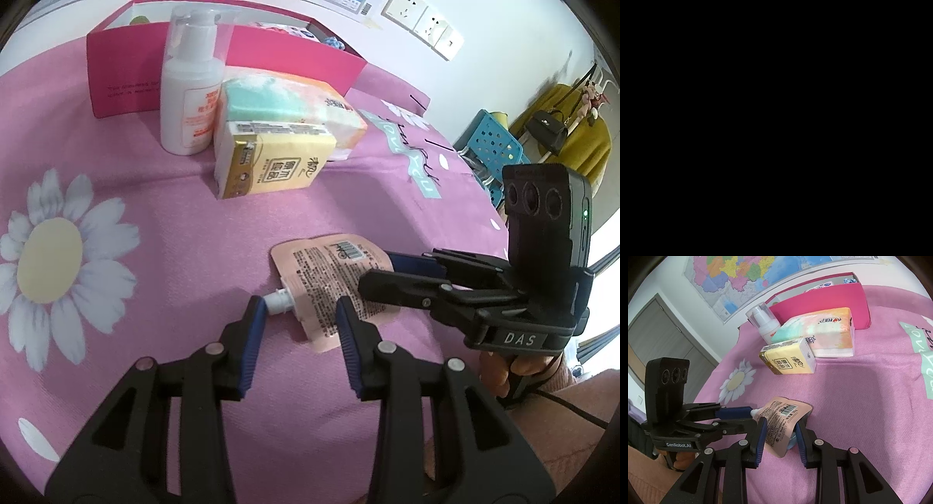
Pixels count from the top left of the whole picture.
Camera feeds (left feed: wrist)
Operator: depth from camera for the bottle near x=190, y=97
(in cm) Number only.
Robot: 12.2
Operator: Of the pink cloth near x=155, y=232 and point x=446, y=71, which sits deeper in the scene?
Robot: point x=446, y=71
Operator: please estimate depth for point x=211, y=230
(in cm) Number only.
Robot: 14.3
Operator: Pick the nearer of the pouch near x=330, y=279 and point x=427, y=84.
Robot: pouch near x=330, y=279
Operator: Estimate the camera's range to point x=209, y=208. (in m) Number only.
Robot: 0.150
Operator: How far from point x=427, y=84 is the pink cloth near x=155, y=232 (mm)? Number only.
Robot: 675
